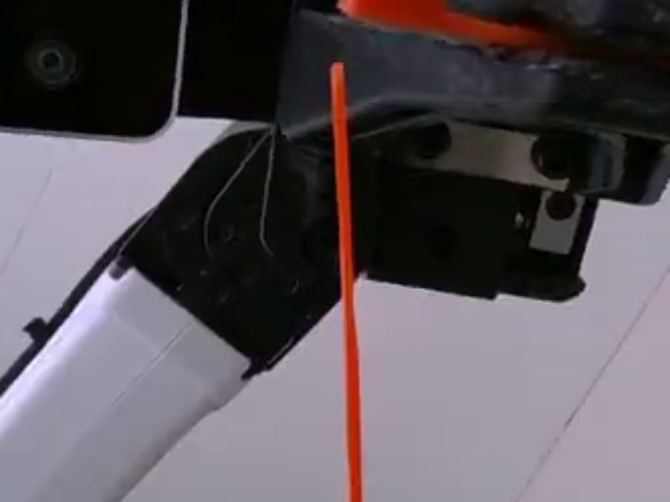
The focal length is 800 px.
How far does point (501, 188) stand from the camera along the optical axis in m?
0.15

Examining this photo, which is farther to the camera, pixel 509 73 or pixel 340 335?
pixel 340 335

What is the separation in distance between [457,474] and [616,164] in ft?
2.59

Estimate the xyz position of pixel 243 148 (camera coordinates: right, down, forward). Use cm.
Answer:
(-2.6, -2.9, 22.6)

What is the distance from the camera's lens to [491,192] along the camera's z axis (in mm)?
150

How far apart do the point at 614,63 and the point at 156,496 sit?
861mm

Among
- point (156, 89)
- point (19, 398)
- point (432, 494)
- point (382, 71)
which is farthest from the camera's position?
point (432, 494)

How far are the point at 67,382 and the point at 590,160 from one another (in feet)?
0.64

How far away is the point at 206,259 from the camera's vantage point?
0.23 m

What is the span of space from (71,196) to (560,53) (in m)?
0.79

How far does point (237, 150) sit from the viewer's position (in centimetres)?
22.6

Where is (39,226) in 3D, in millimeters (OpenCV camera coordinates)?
(-295, -23, 801)

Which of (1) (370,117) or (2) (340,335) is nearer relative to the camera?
(1) (370,117)

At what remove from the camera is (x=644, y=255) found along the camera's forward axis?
0.82 metres

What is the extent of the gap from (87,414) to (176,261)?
67 mm

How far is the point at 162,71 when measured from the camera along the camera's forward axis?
136mm

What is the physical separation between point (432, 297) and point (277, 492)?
0.27 metres

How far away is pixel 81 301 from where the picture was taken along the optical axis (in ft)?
0.84

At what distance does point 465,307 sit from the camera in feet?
2.71

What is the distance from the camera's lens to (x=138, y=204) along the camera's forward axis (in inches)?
31.55

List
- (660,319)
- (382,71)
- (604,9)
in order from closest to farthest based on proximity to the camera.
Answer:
(604,9)
(382,71)
(660,319)

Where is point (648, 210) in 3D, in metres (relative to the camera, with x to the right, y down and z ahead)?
(0.325, -0.041, 0.816)
